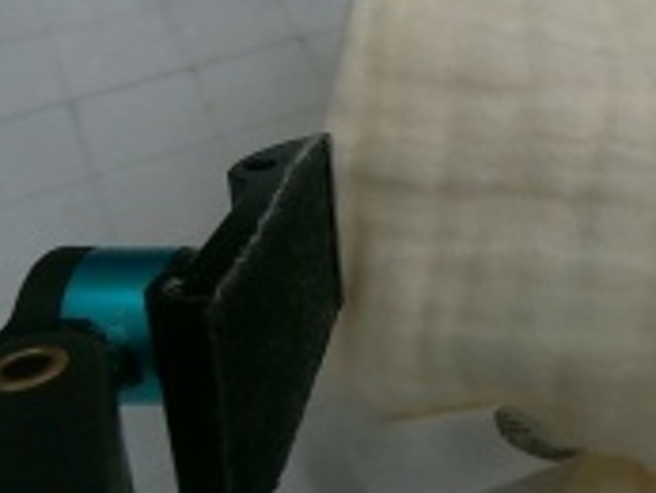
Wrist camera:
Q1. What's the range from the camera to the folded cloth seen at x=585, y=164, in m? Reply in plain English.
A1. Measured from the camera, the folded cloth seen at x=585, y=164 is 0.163 m away.

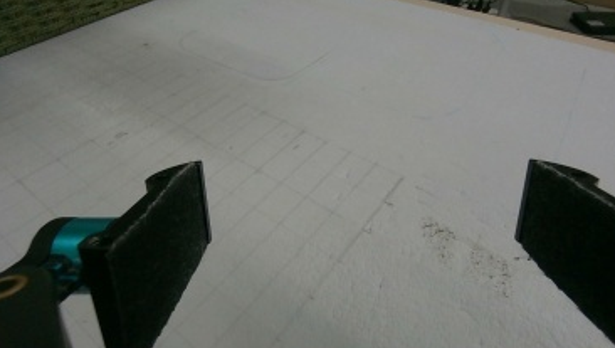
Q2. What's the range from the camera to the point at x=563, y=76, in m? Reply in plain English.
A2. Measured from the camera, the point at x=563, y=76 is 0.301 m away.

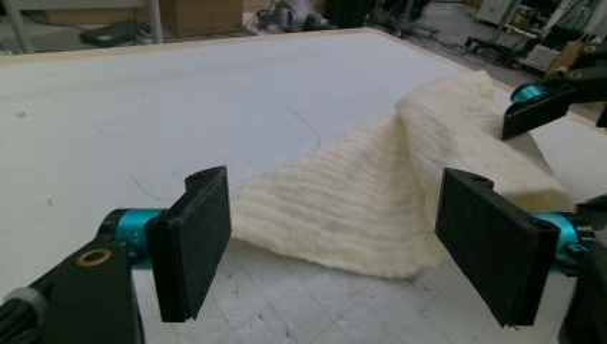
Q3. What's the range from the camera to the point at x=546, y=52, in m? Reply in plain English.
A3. Measured from the camera, the point at x=546, y=52 is 2.714 m away.

